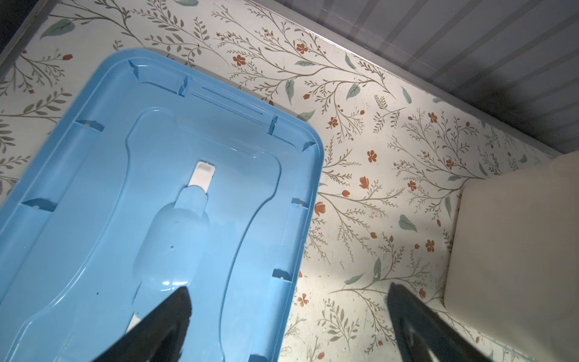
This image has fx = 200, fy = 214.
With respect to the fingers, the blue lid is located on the left.
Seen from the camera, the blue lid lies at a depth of 18.3 centimetres.
